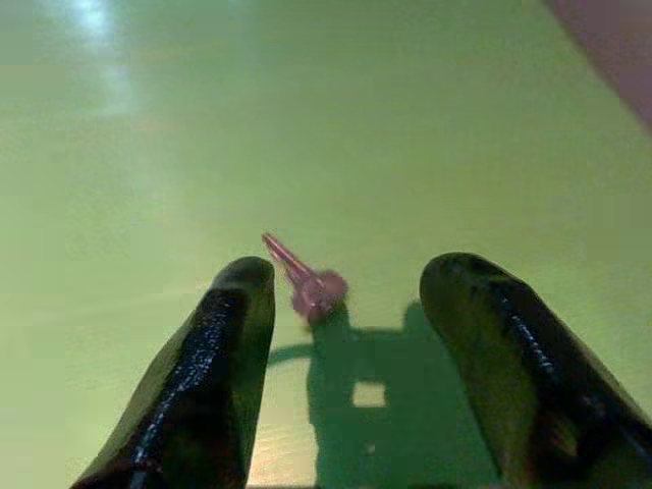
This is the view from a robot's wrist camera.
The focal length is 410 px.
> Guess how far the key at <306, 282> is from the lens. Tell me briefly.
Looks like 6.7 in.
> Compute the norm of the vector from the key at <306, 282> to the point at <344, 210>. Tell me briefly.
Just about 1.6 in.
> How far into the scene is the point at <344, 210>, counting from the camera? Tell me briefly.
Roughly 7.4 in from the viewpoint.
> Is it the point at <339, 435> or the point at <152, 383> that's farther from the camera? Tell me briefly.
It's the point at <339, 435>.
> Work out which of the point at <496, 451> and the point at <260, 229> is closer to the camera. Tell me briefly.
That's the point at <496, 451>.
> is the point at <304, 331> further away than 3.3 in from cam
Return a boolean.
true
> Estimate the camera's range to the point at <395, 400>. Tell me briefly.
Close to 5.7 in.
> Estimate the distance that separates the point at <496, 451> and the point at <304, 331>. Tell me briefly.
Roughly 3.7 in in a straight line.
